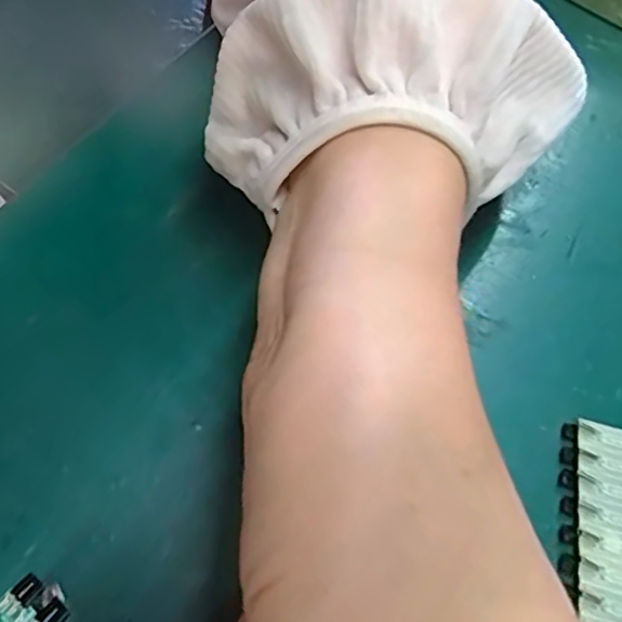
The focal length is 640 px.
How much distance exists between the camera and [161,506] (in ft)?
0.645

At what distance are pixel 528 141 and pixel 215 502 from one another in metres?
0.145

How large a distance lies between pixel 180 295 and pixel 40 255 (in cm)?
5.4

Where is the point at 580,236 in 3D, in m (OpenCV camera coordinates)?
(0.108, -0.031, 0.255)

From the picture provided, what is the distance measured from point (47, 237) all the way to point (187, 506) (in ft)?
0.361

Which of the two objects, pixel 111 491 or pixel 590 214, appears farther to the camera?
pixel 590 214

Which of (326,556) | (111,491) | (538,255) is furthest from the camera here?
(538,255)

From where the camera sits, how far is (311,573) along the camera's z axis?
11.3cm

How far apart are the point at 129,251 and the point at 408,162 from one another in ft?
0.394

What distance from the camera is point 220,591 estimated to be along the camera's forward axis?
0.619 feet

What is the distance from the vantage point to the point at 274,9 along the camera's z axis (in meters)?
0.187

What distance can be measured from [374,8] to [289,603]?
5.80 inches

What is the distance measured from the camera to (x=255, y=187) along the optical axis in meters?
0.192

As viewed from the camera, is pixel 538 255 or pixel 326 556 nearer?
pixel 326 556

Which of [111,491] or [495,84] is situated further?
[111,491]

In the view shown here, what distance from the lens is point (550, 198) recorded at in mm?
266

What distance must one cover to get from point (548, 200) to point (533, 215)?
0.043 feet

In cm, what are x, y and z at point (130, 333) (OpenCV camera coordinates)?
(-6.2, 0.7, 21.9)

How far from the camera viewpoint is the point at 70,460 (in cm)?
19.8

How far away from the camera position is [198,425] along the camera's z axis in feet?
0.680

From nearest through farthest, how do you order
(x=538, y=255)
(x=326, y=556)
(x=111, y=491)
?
(x=326, y=556)
(x=111, y=491)
(x=538, y=255)

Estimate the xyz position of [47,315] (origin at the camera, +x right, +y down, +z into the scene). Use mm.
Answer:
(-91, 1, 218)

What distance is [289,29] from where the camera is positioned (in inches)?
7.07
